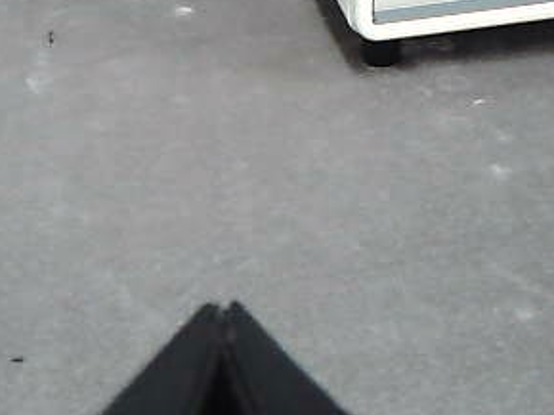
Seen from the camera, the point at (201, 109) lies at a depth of 15.8 inches.
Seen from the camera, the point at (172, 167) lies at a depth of 14.4 inches.
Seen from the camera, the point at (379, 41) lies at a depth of 16.3 inches.
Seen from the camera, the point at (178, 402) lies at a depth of 3.9 inches.
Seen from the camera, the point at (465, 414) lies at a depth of 10.3 inches.
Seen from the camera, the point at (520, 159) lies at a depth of 14.1 inches.
